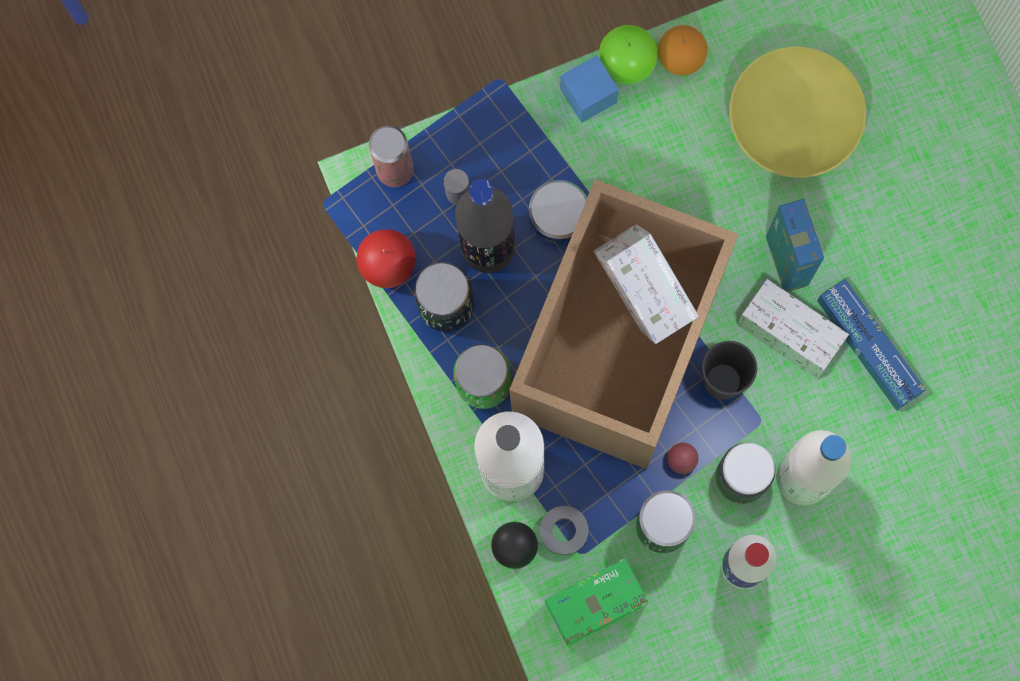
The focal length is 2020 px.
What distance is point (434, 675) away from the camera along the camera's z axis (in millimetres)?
3626

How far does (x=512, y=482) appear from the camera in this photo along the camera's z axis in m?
2.576

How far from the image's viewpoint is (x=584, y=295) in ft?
9.308

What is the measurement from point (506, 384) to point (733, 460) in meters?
0.322

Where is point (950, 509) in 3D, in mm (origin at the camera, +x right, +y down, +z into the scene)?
(603, 232, 2774)

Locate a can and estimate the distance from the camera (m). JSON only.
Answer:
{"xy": [665, 521], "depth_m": 2.667}

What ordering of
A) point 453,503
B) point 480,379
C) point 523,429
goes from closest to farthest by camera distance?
1. point 523,429
2. point 480,379
3. point 453,503

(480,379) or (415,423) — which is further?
(415,423)

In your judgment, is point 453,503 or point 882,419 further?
point 453,503

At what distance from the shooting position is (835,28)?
2.909 meters

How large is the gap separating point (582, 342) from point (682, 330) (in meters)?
0.141

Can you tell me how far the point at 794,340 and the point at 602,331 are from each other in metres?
0.269

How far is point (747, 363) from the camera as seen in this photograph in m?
2.746

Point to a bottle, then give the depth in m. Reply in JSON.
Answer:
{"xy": [510, 455], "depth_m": 2.517}

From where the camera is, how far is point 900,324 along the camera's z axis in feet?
9.268

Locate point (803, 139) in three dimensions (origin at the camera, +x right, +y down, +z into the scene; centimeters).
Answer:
(41.7, -28.6, 287.4)

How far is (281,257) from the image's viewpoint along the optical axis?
3779mm

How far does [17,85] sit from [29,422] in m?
0.649

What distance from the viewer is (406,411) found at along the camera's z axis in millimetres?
3719
